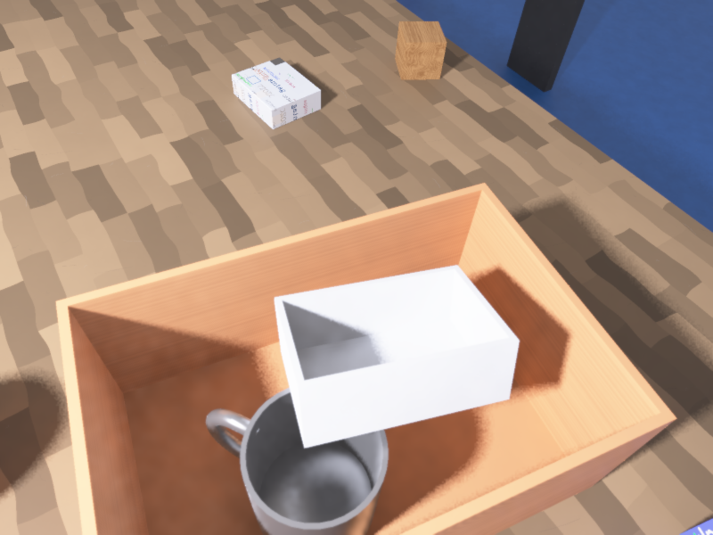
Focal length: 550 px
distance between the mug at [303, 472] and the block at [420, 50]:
517 millimeters.
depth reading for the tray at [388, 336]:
361 millimeters.
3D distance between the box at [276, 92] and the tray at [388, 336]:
379 millimeters.
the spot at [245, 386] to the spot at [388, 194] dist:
252 millimeters.
